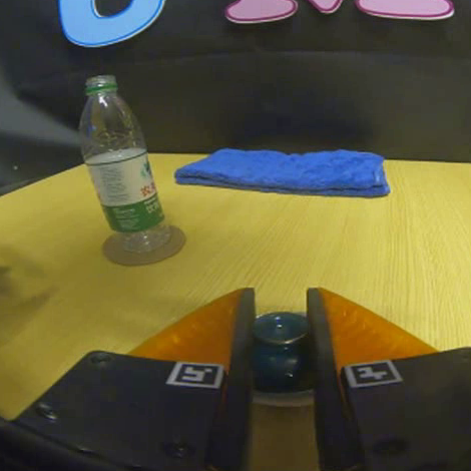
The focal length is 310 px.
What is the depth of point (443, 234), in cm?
30.6
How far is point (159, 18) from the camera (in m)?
0.438
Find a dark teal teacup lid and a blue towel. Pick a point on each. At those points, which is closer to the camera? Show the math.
Dark teal teacup lid: pixel (279, 326), depth ≈ 11.6 cm
Blue towel: pixel (341, 172), depth ≈ 46.1 cm
Compare the depths: 11.6 < 46.1
Answer: dark teal teacup lid
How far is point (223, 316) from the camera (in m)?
0.115
